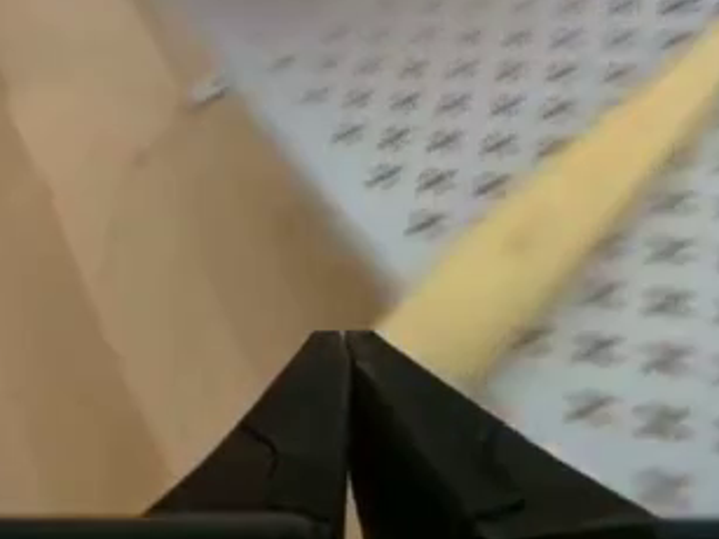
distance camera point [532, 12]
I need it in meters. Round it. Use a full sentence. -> Point [532, 12] lies at roughly 0.18 meters from the camera.
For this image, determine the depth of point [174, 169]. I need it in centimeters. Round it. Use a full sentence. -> Seen from the camera, point [174, 169] lies at a depth of 36 centimeters.
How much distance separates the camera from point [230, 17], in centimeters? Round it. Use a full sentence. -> The estimated depth of point [230, 17] from the camera is 20 centimeters.
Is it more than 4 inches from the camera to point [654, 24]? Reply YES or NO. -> YES
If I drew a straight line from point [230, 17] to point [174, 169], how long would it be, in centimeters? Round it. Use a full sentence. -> The distance separating point [230, 17] and point [174, 169] is roughly 17 centimeters.
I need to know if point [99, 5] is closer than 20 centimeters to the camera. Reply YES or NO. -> NO
